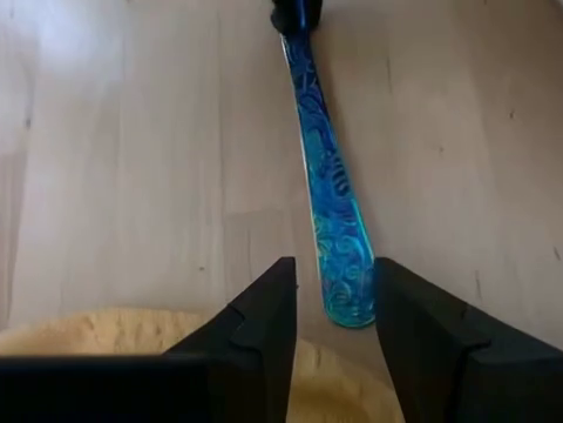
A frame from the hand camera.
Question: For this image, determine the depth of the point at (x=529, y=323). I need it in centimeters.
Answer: about 10.9 cm

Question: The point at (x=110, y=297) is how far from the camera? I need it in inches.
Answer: about 5.9 in

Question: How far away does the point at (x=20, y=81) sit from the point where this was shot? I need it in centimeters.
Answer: about 19.2 cm

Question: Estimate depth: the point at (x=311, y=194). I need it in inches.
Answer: about 5.1 in

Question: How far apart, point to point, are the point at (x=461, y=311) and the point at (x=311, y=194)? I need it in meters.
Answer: about 0.071 m

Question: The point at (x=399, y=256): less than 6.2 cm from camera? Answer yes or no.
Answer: no

